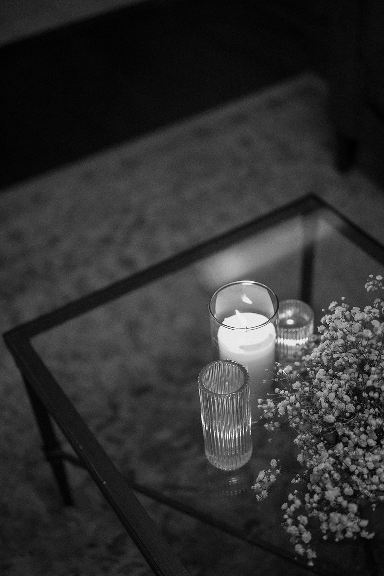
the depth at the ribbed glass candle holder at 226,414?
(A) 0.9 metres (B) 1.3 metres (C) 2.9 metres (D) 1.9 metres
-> (B) 1.3 metres
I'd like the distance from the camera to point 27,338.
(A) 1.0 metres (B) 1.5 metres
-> (B) 1.5 metres
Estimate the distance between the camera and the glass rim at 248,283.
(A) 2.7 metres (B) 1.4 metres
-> (B) 1.4 metres
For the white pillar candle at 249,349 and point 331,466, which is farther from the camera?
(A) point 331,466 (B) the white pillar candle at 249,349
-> (B) the white pillar candle at 249,349
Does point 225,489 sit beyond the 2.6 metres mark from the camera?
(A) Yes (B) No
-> (B) No
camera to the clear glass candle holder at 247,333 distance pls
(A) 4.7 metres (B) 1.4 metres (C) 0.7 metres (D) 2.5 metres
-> (B) 1.4 metres
